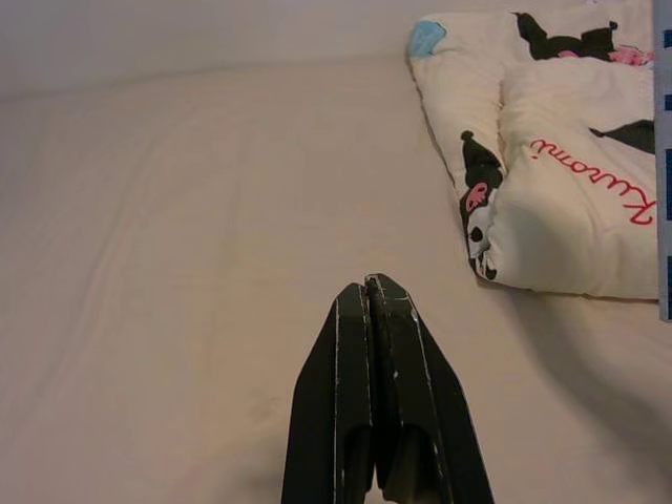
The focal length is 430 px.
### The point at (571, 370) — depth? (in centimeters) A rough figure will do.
Maybe 43 centimeters.

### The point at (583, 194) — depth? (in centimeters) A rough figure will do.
Maybe 44 centimeters.

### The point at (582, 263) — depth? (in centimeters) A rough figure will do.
Maybe 44 centimeters.

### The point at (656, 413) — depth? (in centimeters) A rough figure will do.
Maybe 40 centimeters.

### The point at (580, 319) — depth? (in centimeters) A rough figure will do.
Maybe 46 centimeters.

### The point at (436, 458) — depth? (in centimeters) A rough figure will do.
Maybe 6 centimeters.

